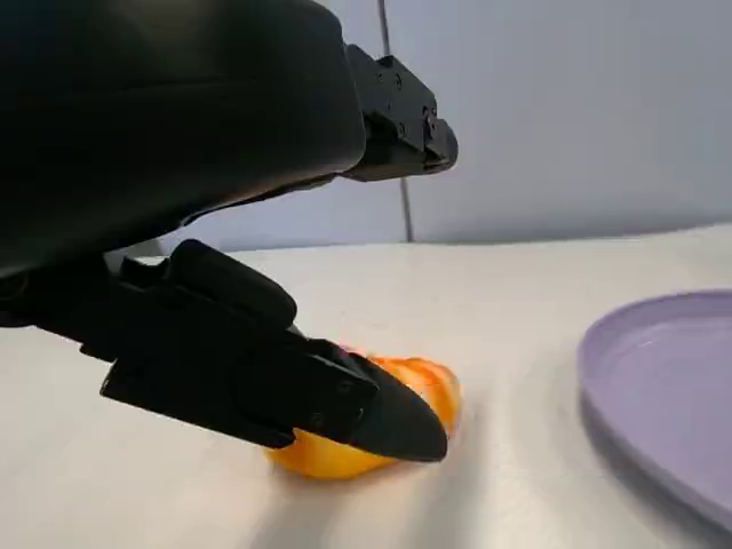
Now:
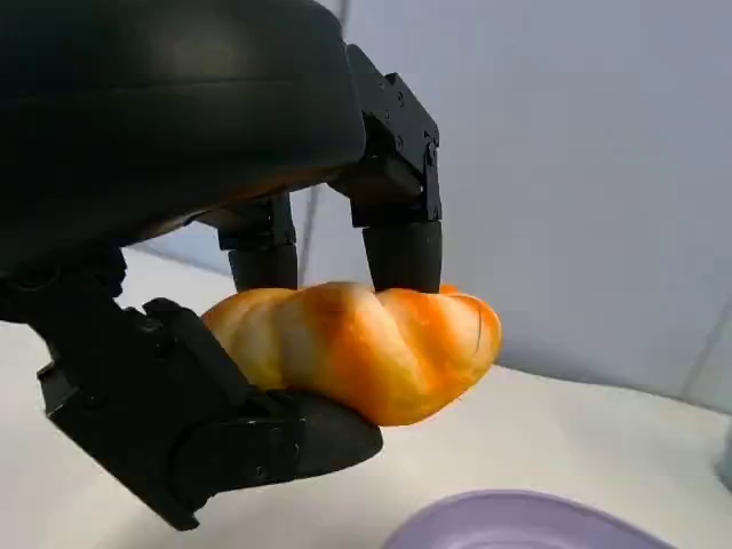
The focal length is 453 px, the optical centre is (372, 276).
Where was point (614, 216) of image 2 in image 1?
[671, 68]
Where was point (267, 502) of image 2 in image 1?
[473, 360]
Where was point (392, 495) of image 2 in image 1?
[562, 335]
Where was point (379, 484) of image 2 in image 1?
[548, 331]
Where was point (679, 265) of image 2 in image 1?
out of view
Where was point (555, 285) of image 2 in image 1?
[633, 150]
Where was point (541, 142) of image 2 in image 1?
[582, 27]
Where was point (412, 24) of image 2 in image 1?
out of view
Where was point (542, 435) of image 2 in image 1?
[665, 272]
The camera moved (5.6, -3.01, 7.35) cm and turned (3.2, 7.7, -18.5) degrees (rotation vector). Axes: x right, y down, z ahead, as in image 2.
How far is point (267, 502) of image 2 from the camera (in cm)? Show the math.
Same point in image 1: (473, 360)
Lens distortion: small
Without the rotation = (473, 360) rotated by (-3.2, -7.7, 18.5) degrees = (377, 403)
Disparity in x = 377 - 267 = 110 px
Pixels from centre = 377 - 372 = 5 px
Depth = (focal length * move right - pixels from centre * move ahead) / disparity = (453 * 5.6 - 5 * 7.35) / 110 = (2536.8 - 36.75) / 110 = 2500.05 / 110 = 22.7 cm
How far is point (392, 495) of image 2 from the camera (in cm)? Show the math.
Same point in image 1: (562, 335)
Lens distortion: small
Without the rotation = (562, 335) rotated by (-3.2, -7.7, 18.5) degrees = (466, 404)
Disparity in y = 404 - 495 = -91 px
Pixels from centre = 404 - 276 = 128 px
Depth = (focal length * move down - pixels from centre * move ahead) / disparity = (453 * (-3.01) - 128 * 7.35) / (-91) = (-1363.53 - 940.8) / (-91) = -2304.33 / (-91) = 25.3 cm
